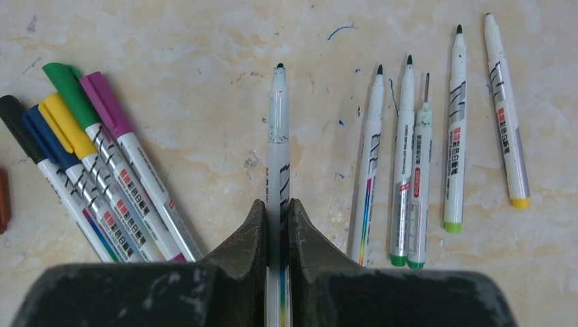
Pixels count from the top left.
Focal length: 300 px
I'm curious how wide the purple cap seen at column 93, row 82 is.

In reality, the purple cap seen at column 93, row 82 is 0.013 metres wide.

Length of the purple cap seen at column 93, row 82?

Measured along its longest side, the purple cap seen at column 93, row 82 is about 0.039 metres.

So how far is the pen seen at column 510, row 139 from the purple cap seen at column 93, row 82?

The pen seen at column 510, row 139 and the purple cap seen at column 93, row 82 are 0.260 metres apart.

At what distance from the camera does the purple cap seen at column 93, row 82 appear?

From the viewpoint of this photo, the purple cap seen at column 93, row 82 is 0.168 metres away.

